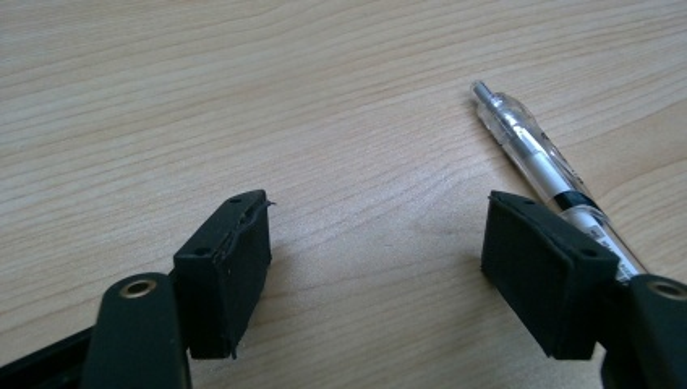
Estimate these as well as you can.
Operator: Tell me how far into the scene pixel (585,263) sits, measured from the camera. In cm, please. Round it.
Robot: About 6 centimeters.
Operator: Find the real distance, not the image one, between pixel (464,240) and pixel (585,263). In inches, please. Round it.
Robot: About 2 inches.
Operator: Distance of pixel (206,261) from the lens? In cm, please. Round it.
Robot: About 6 centimeters.
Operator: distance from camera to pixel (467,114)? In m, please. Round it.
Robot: About 0.14 meters.
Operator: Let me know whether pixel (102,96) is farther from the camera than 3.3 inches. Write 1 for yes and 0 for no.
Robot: 1
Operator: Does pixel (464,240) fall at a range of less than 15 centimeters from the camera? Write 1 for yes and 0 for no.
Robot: 1
